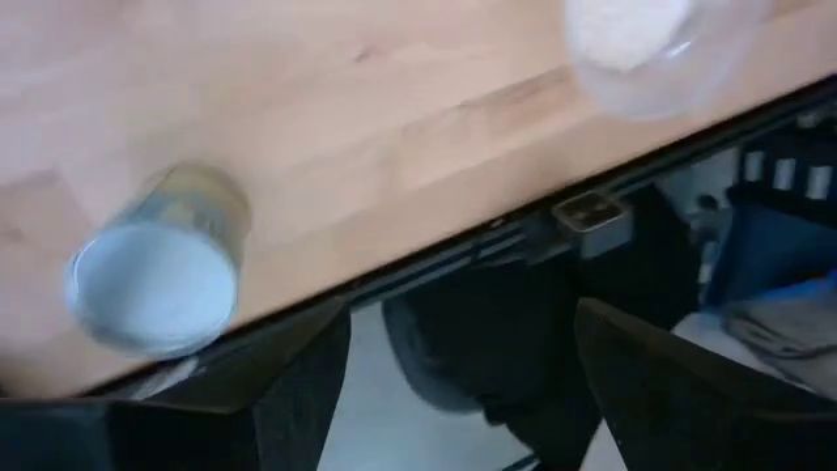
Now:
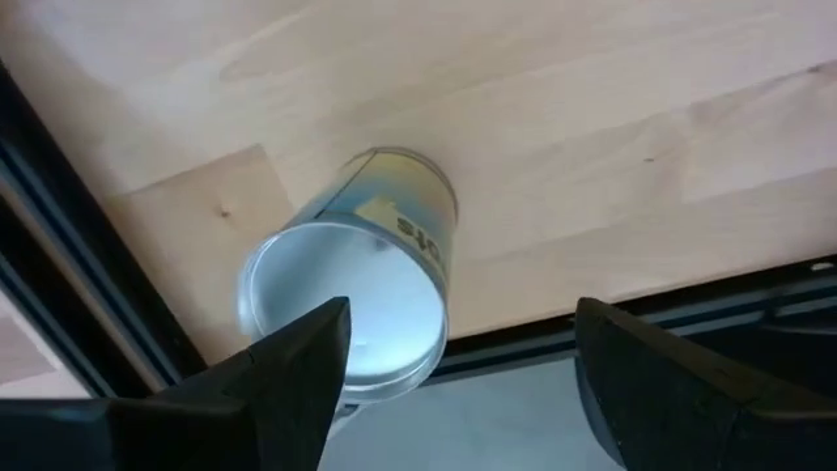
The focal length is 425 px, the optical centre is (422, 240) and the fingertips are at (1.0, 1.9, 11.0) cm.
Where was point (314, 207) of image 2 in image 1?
[125, 214]
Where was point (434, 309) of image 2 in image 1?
[226, 278]
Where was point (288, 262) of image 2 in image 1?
[106, 256]
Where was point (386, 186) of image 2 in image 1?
[182, 195]
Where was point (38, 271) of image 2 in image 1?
out of view
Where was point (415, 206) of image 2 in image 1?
[206, 207]
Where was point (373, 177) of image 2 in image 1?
[170, 189]
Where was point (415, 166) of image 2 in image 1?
[205, 179]
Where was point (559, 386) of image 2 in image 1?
[372, 330]
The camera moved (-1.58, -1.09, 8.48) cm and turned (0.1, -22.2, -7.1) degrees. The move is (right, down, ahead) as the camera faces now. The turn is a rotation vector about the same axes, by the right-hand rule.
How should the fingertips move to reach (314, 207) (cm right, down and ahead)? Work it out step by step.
Same point in image 1: (125, 214)
Lens distortion: small, but the point shifts too little to triangulate reliably
Depth ≈ 13.4 cm
Right of the camera = (x − centre x) × depth ÷ focal length = (314 − 422) × 13.4 ÷ 425 = -3.4 cm
Down from the camera = (y − centre y) × depth ÷ focal length = (207 − 240) × 13.4 ÷ 425 = -1.0 cm
Offset = (right, down, depth) − fingertips = (-3.4, -1.0, 13.4) − (1.0, 1.9, 11.0) = (-4.4, -2.9, 2.4) cm
Would the fingertips close on that exact spot? no
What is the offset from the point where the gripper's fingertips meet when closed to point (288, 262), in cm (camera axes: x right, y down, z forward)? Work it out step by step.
Same point in image 1: (106, 256)
Lens distortion: small
Without the rotation = (106, 256) rotated by (-0.1, 22.2, 7.1) degrees = (313, 231)
Shift in y = 231 − 262 = -31 px
Pixels from centre = 231 − 240 = -9 px
Depth = (focal length × move down − pixels from centre × move ahead) ÷ shift = (425 × (-1.09) − (-9) × 8.48) ÷ (-31) = (-463.25 − (-76.32)) ÷ (-31) = -386.93 ÷ (-31) = 12.5 cm
Right of the camera = (x − centre x) × depth ÷ focal length = (288 − 422) × 12.5 ÷ 425 = -3.9 cm
Down from the camera = (y − centre y) × depth ÷ focal length = (262 − 240) × 12.5 ÷ 425 = 0.6 cm
Offset = (right, down, depth) − fingertips = (-3.9, 0.6, 12.5) − (1.0, 1.9, 11.0) = (-4.9, -1.3, 1.5) cm
Would the fingertips close on that exact spot? no
